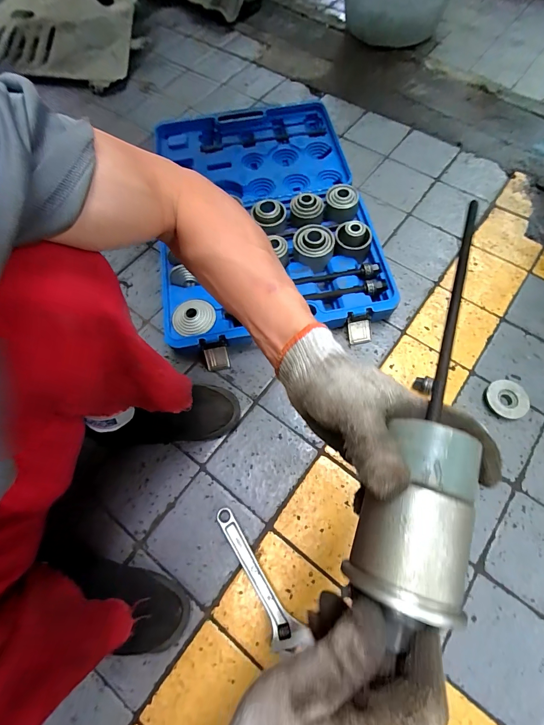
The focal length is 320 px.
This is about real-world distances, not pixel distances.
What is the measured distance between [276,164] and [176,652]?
41.39 inches

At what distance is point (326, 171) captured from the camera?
836mm

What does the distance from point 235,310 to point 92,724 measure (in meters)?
0.62

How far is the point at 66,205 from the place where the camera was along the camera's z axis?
21.8cm

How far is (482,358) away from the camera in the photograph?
63.6cm

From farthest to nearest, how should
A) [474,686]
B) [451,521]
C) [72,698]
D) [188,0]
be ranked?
1. [188,0]
2. [72,698]
3. [474,686]
4. [451,521]

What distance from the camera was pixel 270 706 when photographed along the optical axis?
172 mm

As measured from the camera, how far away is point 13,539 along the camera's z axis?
393 millimetres

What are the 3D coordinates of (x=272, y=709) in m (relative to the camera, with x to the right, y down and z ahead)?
(0.001, 0.185, 0.171)

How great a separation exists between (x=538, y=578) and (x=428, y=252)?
0.66 metres

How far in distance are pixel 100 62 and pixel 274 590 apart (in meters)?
1.58

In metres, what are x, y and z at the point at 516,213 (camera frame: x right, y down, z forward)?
(0.610, -0.369, 0.772)

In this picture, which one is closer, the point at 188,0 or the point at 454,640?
the point at 454,640

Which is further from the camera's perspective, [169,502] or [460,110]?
[460,110]

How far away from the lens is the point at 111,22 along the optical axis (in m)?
1.10

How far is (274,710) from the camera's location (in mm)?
169

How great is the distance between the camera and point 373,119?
95.4 cm

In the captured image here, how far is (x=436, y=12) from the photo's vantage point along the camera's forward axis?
102.5 centimetres

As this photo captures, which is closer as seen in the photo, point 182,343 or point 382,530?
point 382,530

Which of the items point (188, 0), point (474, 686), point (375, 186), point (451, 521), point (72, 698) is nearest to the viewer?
point (451, 521)

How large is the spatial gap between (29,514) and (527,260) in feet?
3.41

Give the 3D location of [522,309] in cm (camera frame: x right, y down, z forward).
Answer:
(53.9, -11.3, 66.2)

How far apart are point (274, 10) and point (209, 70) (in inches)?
12.08
